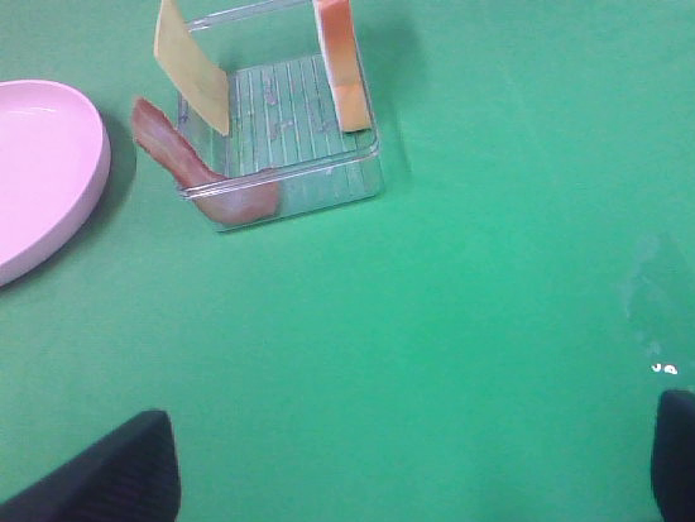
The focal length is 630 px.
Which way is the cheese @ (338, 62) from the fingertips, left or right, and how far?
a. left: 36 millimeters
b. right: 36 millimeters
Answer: a
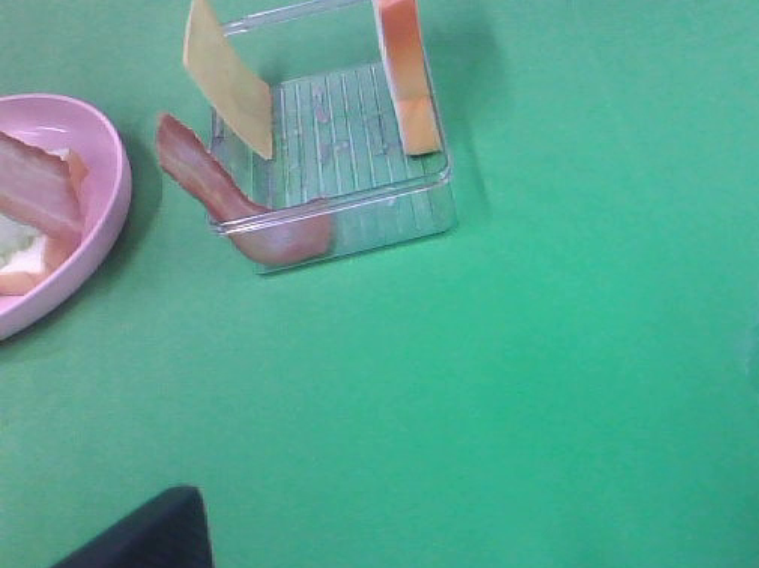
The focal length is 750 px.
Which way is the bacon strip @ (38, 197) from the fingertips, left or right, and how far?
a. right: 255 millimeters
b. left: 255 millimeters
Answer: b
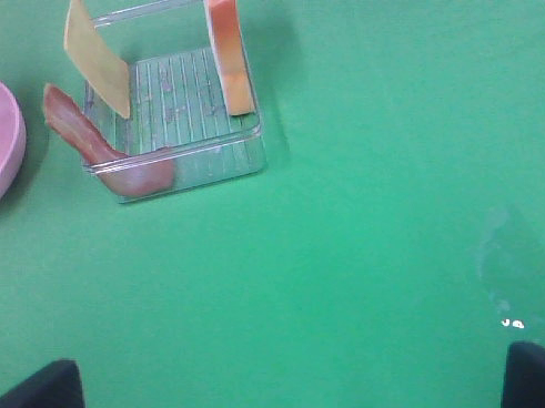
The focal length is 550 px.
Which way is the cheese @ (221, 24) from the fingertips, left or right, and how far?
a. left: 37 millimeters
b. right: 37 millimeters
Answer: a
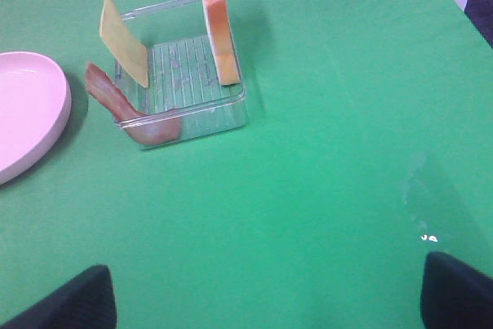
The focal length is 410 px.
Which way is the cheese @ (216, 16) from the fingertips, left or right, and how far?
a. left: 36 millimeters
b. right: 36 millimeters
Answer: a
